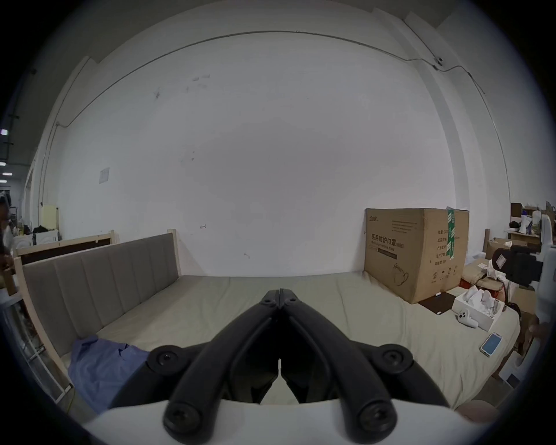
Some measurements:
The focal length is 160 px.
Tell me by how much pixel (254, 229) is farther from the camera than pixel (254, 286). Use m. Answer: approximately 0.167 m
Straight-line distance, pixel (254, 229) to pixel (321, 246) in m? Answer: approximately 0.511 m
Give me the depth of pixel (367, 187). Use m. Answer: approximately 1.172 m
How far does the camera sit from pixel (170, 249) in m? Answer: approximately 1.066 m
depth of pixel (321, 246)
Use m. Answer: approximately 1.195 m
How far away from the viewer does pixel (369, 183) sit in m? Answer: approximately 1.170 m
